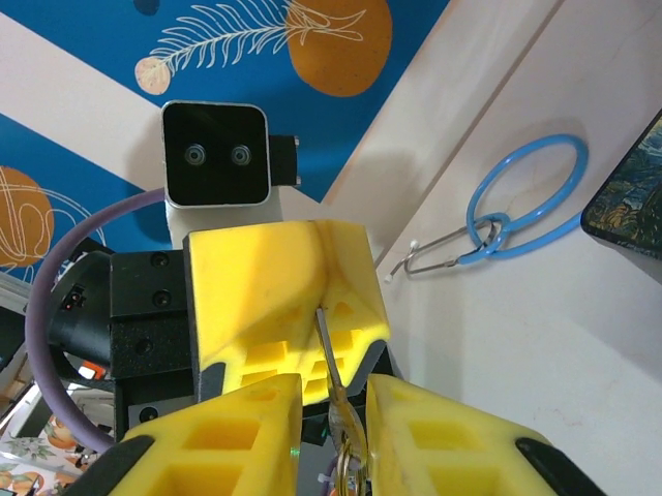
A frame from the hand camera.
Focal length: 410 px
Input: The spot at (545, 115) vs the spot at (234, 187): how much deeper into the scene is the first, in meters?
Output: Approximately 0.300 metres
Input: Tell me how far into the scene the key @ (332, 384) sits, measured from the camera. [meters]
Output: Approximately 0.098 metres
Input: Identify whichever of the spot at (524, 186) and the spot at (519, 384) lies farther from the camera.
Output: The spot at (524, 186)
